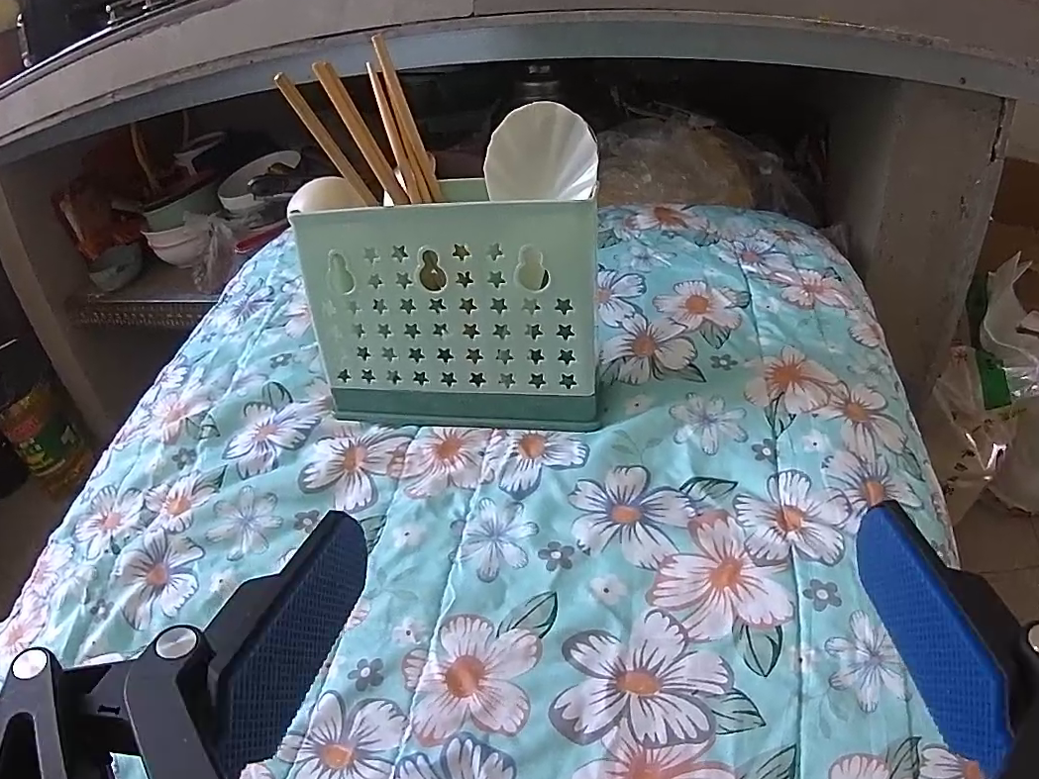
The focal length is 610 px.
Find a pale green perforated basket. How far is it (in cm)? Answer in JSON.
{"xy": [429, 320], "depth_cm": 35.1}
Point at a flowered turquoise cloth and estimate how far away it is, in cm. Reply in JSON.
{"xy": [616, 717], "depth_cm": 23.7}
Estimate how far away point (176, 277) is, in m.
0.815
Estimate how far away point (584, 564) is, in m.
0.299
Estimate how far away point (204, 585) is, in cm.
27.7
